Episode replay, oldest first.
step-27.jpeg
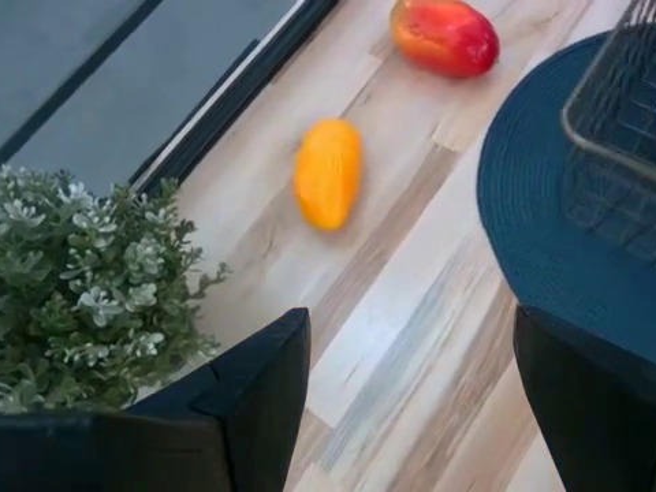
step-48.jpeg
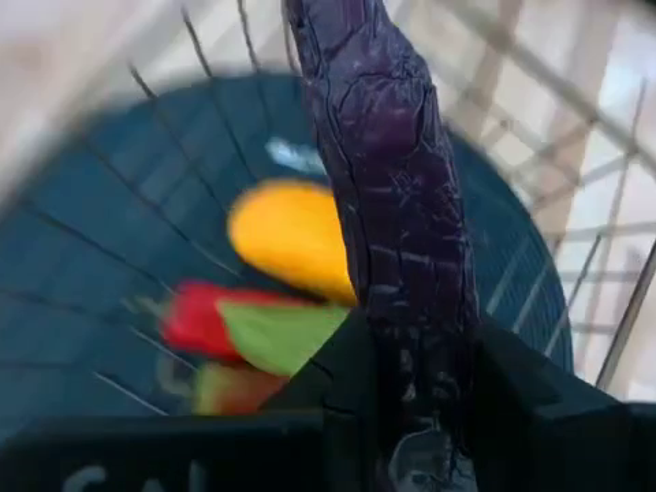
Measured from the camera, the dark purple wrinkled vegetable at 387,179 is 7.9 cm away.
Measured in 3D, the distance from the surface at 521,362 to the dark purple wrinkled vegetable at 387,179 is 3.9 cm.
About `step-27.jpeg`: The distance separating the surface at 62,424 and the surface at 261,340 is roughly 5.0 cm.
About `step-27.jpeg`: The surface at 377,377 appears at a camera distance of 36.5 cm.
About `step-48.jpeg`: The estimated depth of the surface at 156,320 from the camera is 26.7 cm.
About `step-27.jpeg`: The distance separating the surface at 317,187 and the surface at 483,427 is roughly 23.7 cm.
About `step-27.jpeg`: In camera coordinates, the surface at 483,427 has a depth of 33.5 cm.
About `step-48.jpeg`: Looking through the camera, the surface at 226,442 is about 3.6 cm away.
